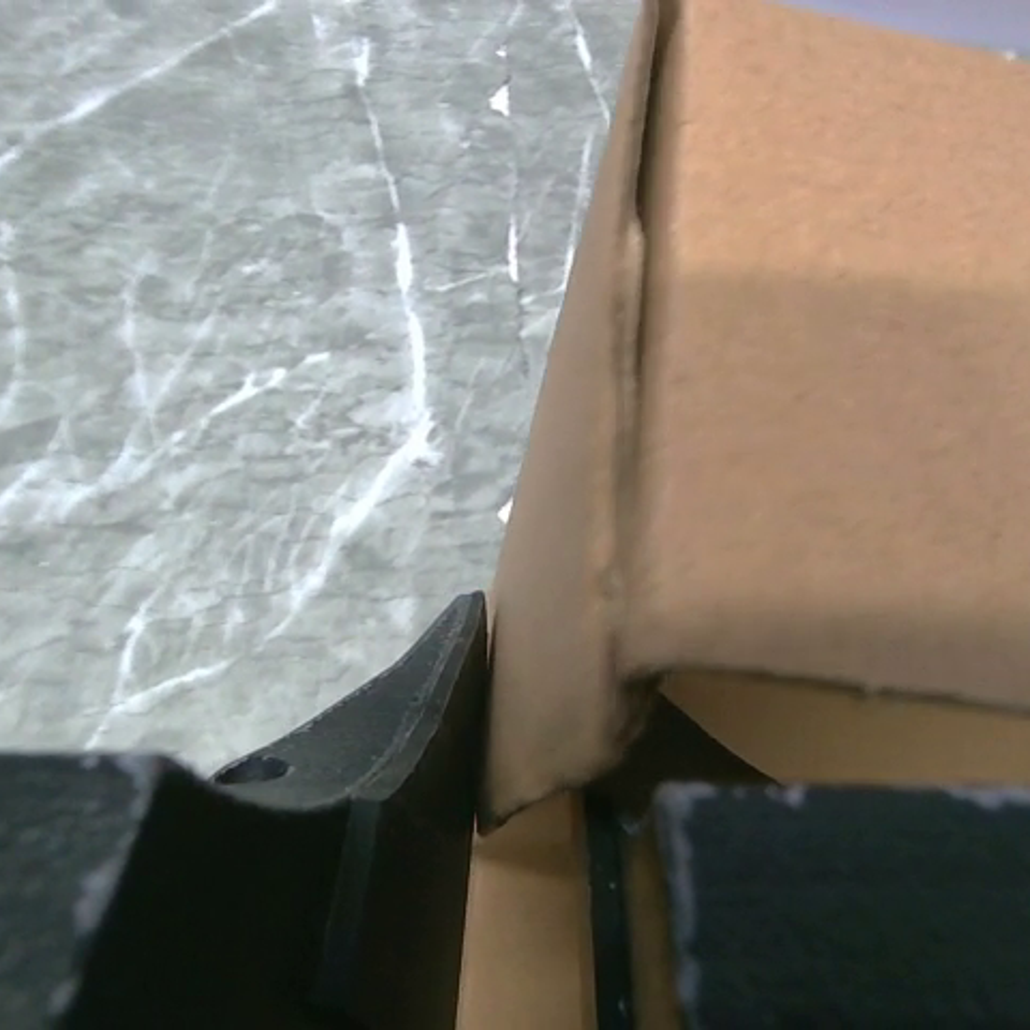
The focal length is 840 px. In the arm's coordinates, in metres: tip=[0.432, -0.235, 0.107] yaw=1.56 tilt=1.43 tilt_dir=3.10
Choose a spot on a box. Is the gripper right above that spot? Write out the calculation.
Box: pixel (887, 483)
Where the gripper would land: (528, 620)
Offset right in the image ≈ 0.017 m
Offset up in the image ≈ -0.023 m, ignoring height (the point only appears above the landing spot because of the viewpoint)
Image right, in the arm's axes = (cos(yaw), sin(yaw)) = (cos(1.56), sin(1.56)) = (0.011, 1.000)
Image up, in the arm's axes = (-sin(yaw), cos(yaw)) = (-1.000, 0.011)
Move = offset right · image right + offset up · image up = 0.017 · (0.011, 1.000) + (-0.023) · (-1.000, 0.011) = (0.023, 0.017) m
New position = tip + move = (0.432, -0.235) + (0.023, 0.017) = (0.455, -0.218) m
Length of the move = √(0.023² + 0.017²) = 0.029 m
Lined up (within 0.02 m)? 0.029 ≥ 0.02, so no
